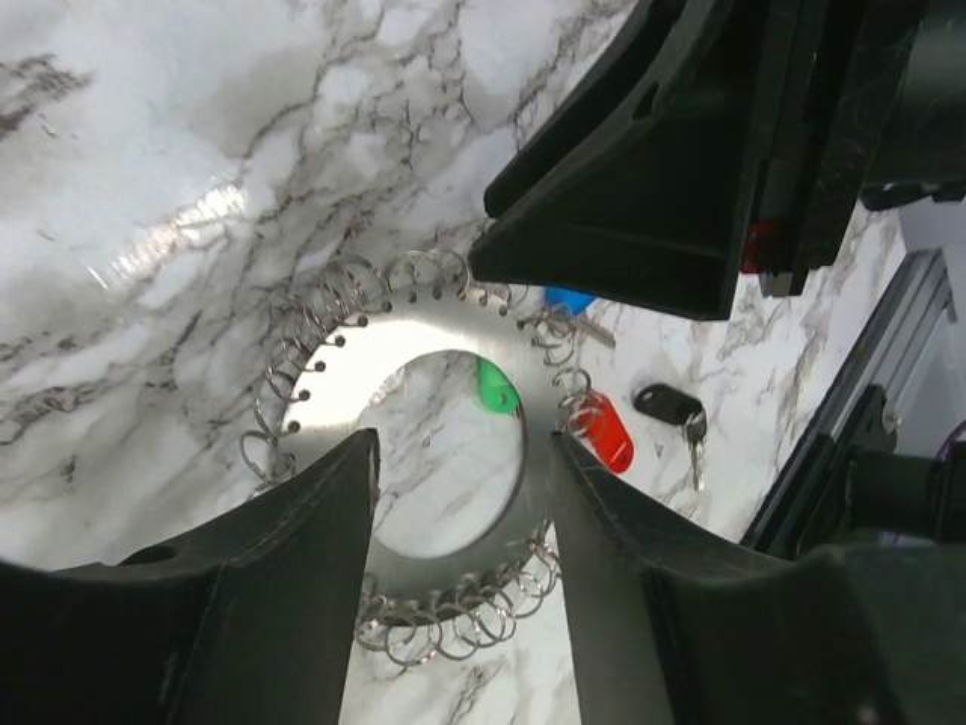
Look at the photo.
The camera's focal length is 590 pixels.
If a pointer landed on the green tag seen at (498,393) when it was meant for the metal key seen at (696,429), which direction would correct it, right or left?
right
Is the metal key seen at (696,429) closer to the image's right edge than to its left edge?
yes
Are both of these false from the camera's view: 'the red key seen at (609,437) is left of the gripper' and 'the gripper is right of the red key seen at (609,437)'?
yes
